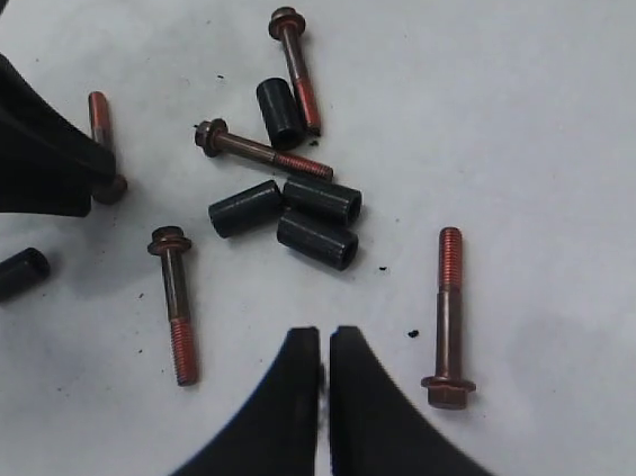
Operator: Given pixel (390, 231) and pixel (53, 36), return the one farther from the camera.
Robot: pixel (53, 36)
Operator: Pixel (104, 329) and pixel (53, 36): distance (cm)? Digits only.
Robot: 20.7
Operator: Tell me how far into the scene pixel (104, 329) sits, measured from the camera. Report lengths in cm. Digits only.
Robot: 27.4
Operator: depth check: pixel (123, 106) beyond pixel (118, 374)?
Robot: yes
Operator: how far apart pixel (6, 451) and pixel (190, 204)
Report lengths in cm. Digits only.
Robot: 14.6
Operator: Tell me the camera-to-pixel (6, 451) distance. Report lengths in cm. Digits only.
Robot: 26.3
